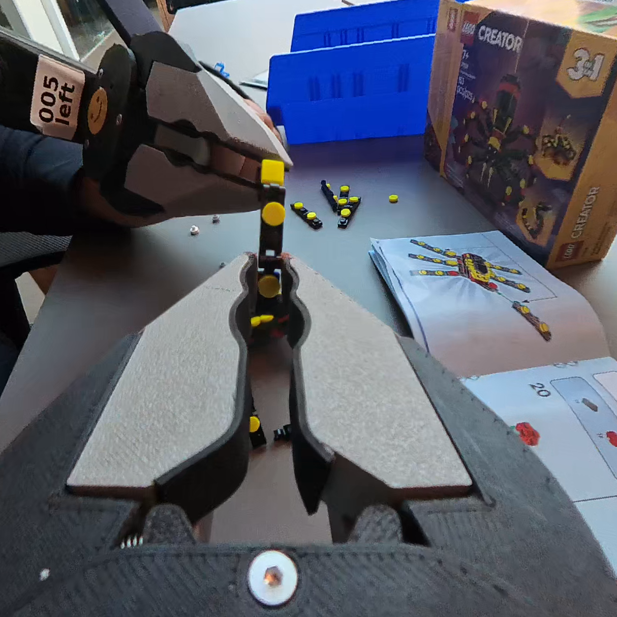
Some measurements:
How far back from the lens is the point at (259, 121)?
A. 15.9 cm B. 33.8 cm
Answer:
A. 15.9 cm
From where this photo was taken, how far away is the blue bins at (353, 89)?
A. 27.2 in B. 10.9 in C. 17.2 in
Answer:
C. 17.2 in
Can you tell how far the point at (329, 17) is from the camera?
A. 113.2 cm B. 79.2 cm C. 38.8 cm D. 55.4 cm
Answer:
D. 55.4 cm
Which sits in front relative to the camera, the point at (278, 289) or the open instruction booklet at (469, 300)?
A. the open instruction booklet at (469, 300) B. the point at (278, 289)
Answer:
B. the point at (278, 289)
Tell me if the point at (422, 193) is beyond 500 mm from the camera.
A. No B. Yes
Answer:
A. No
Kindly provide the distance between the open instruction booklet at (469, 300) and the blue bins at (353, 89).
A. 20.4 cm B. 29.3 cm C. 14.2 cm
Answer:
B. 29.3 cm
